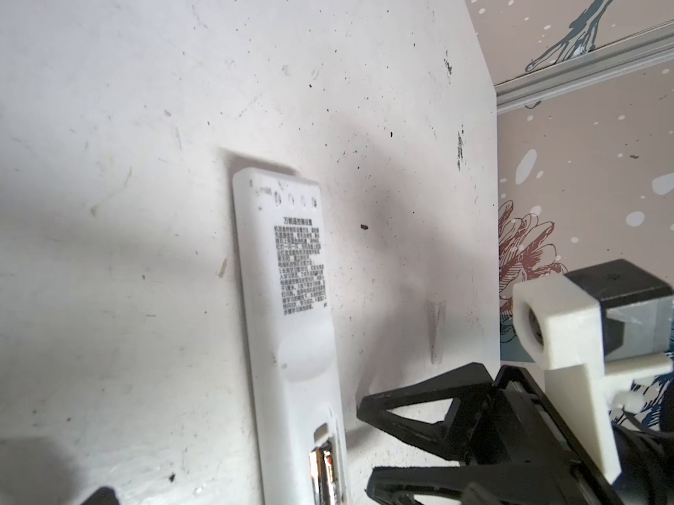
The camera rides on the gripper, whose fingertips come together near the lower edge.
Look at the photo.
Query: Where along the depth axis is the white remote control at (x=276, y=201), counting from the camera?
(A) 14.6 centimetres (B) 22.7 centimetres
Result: (A)
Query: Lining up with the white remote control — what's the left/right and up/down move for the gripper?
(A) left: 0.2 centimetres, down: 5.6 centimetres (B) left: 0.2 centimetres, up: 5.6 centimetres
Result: (B)
